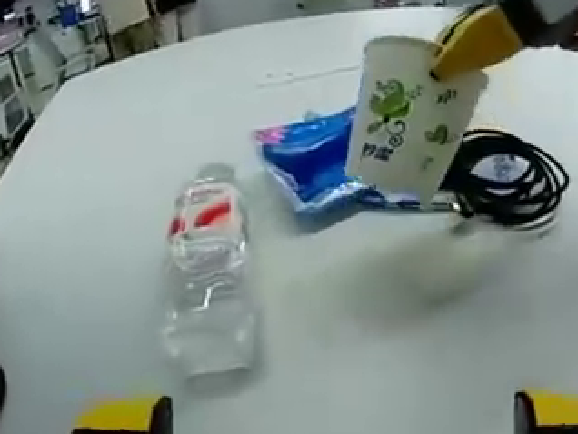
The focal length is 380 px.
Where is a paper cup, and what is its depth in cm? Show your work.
Pixel: (411, 120)
Endpoints: (358, 96), (459, 138)
Size in pixels = √((459 - 358)² + (138 - 96)²) = 109 px
Physical size ≈ 5.8 cm
Depth = focal length · physical size / size in pixels = 380 · 5.8 / 109 = 20.2 cm
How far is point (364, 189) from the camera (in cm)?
30.5
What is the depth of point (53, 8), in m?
2.90
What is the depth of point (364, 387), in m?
0.19
